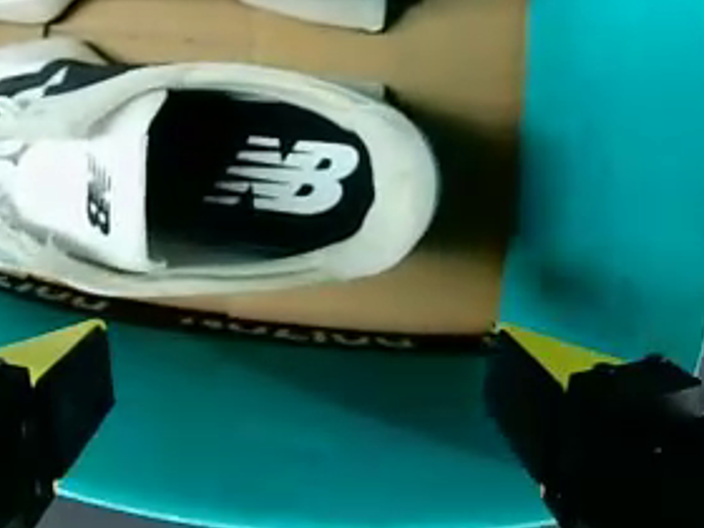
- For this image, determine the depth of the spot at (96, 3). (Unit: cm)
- 22.4 cm.
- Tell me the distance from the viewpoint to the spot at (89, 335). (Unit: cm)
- That's 10.2 cm.
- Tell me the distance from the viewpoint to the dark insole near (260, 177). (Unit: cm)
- Somewhere near 20.6 cm.
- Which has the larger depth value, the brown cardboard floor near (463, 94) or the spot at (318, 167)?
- That would be the brown cardboard floor near (463, 94).
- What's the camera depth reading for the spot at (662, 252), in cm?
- Depth: 14.6 cm.
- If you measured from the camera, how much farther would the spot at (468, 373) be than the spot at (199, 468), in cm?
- Around 9.1 cm deeper.
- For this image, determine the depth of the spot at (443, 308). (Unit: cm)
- Estimated at 27.3 cm.
